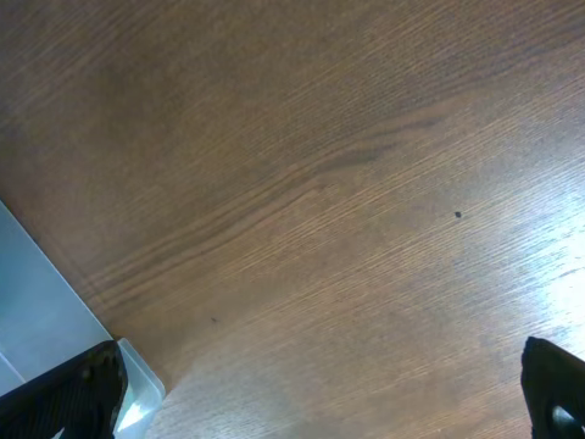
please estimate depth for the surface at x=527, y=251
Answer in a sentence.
In this image, the depth of the surface at x=527, y=251 is roughly 29.3 centimeters.

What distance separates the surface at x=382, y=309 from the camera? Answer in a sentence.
The camera is separated from the surface at x=382, y=309 by 32.4 centimeters.

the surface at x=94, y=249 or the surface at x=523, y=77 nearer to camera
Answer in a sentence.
Of the surface at x=94, y=249 and the surface at x=523, y=77, the camera is closer to the surface at x=523, y=77.

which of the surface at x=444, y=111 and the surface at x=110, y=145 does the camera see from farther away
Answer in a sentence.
Of the pair the surface at x=444, y=111 and the surface at x=110, y=145, the one farther out is the surface at x=110, y=145.

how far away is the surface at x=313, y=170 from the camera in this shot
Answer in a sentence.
From the lens, the surface at x=313, y=170 is about 30.6 centimeters away.

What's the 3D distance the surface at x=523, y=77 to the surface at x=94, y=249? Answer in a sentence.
distance from the surface at x=523, y=77 to the surface at x=94, y=249 is roughly 36.9 centimeters

